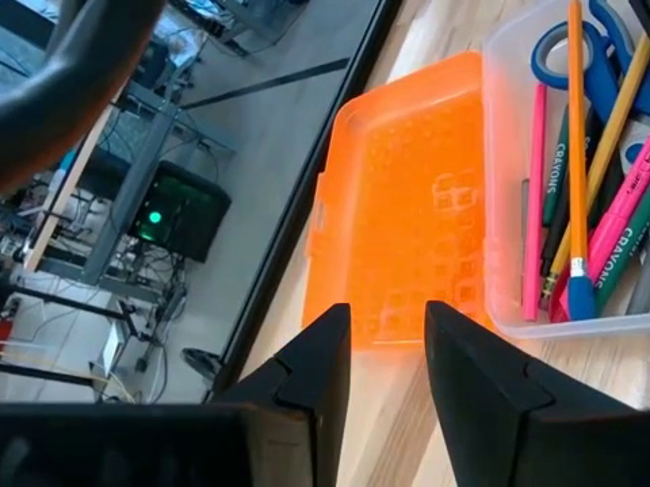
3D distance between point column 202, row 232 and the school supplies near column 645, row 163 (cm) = 271.9
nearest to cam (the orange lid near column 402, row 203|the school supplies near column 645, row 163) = school supplies
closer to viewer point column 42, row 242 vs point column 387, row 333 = point column 387, row 333
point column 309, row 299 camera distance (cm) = 32.2
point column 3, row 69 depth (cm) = 342.6
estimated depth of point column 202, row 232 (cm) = 276.1
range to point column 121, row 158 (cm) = 296.7
